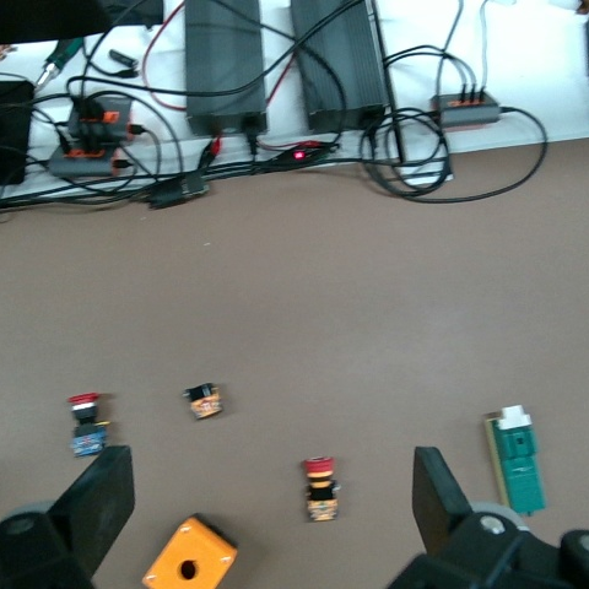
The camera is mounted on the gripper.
How long does the load switch at pixel <517, 459> measure from end to end (mm)?
Answer:
136 millimeters
Compute the norm of the vector from the orange box at pixel <188, 567> to the load switch at pixel <517, 459>. In mm, please.
Answer:
426 millimeters
need width of the load switch at pixel <517, 459>
In mm, please.
Answer:
54 millimeters
